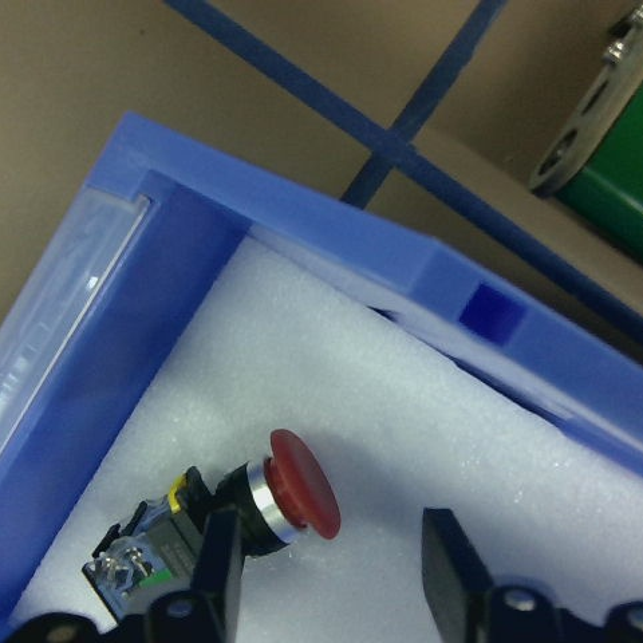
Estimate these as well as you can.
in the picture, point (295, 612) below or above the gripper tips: below
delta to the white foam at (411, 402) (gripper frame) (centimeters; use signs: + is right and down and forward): 3.4, -2.2, 6.6
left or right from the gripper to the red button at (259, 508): left
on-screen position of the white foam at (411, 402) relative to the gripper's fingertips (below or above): above
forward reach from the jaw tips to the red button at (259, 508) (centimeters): 2.7
